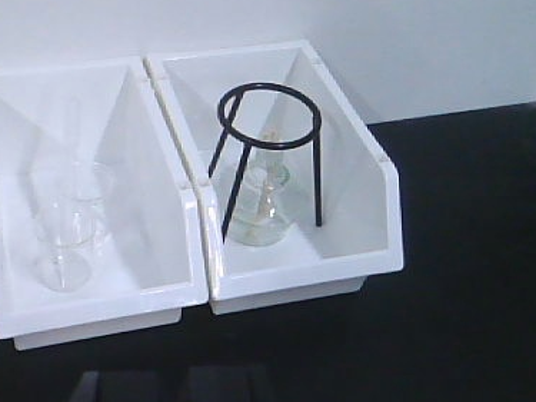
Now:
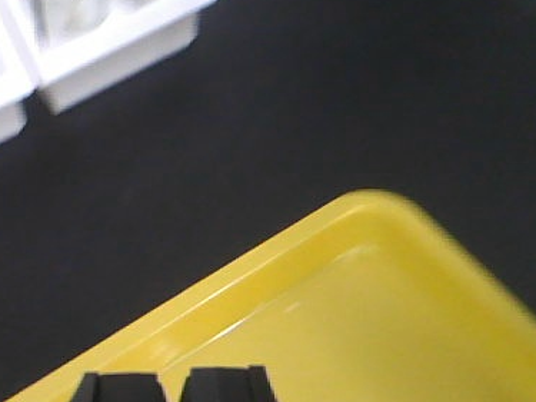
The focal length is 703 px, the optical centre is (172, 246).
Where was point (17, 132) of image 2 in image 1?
[178, 321]
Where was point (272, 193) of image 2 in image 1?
out of view
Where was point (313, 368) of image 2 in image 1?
out of view
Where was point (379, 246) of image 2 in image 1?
out of view
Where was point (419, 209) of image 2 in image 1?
out of view
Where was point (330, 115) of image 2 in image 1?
out of view
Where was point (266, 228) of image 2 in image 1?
out of view
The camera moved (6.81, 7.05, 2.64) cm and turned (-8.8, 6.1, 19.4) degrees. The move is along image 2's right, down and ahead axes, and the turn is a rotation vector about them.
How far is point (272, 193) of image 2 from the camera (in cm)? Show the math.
In image 1: out of view, so can't triangulate
Depth by eye: about 49.5 cm
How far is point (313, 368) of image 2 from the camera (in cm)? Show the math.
In image 1: out of view, so can't triangulate
Depth by eye: about 42.1 cm
